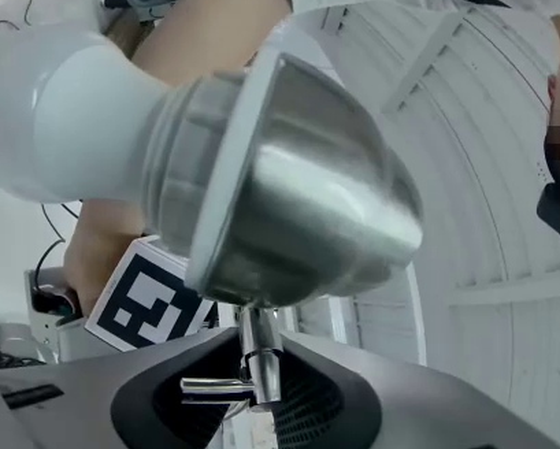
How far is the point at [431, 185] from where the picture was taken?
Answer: 1.645 metres.
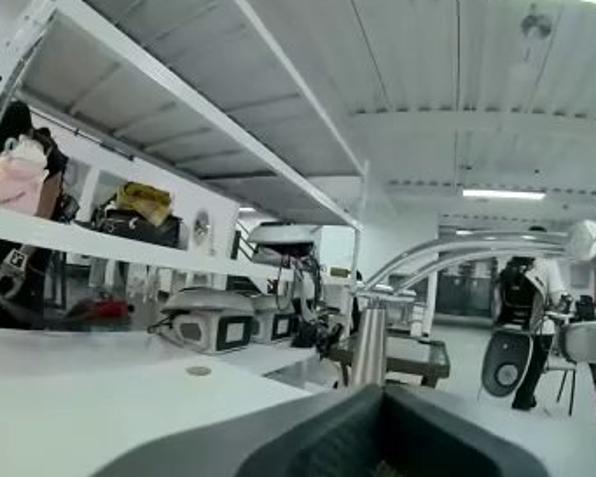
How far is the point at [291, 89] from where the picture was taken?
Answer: 1.149 metres.
